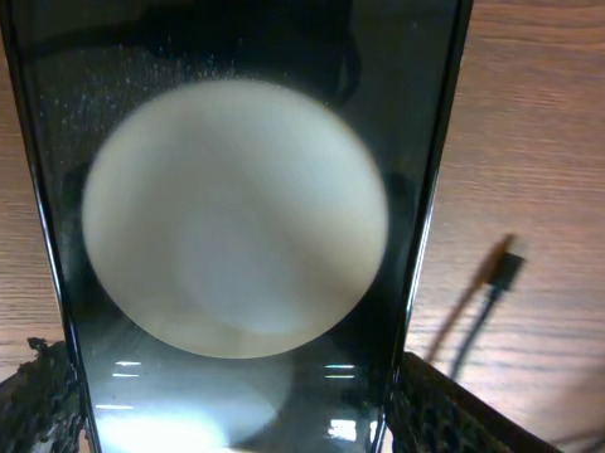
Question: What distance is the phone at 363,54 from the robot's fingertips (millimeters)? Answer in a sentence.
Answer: Distance from the claw tips to the phone at 363,54 is estimated at 71 mm.

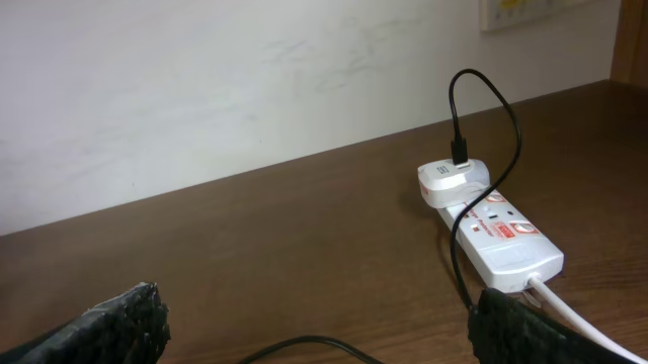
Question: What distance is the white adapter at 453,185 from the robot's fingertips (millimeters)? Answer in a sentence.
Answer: Distance from the claw tips to the white adapter at 453,185 is estimated at 287 mm.

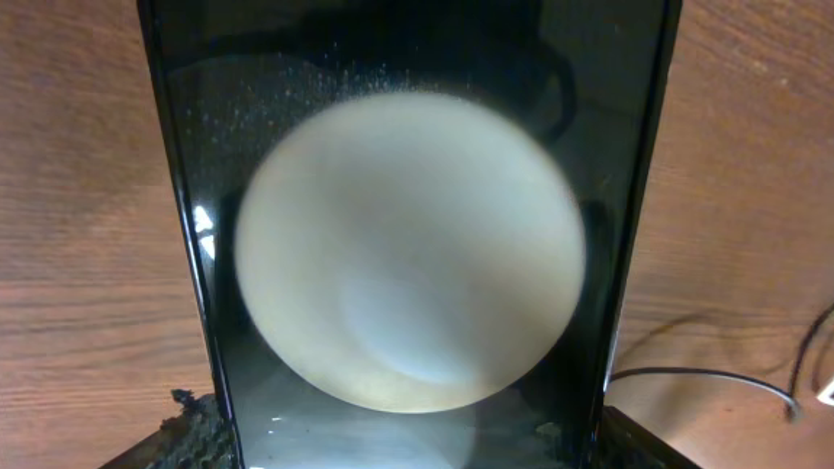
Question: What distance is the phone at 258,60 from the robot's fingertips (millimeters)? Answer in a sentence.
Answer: Distance from the claw tips to the phone at 258,60 is estimated at 72 mm.

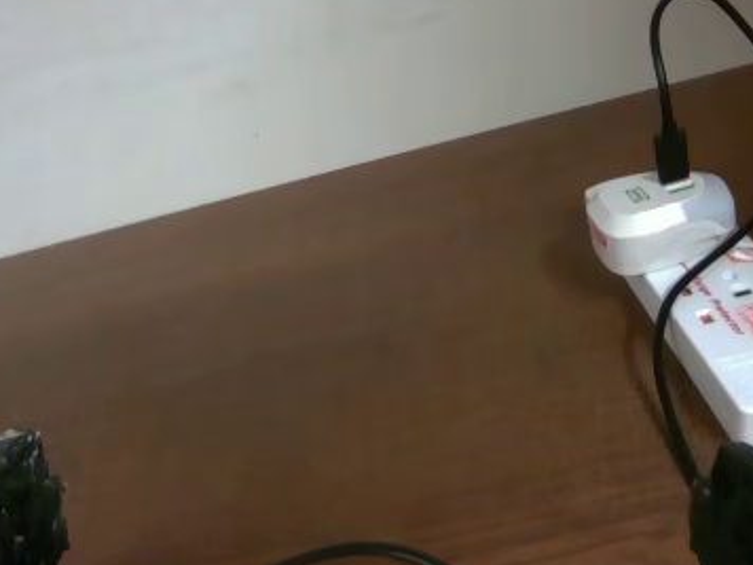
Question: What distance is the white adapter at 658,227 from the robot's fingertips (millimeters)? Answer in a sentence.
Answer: Distance from the claw tips to the white adapter at 658,227 is estimated at 287 mm.

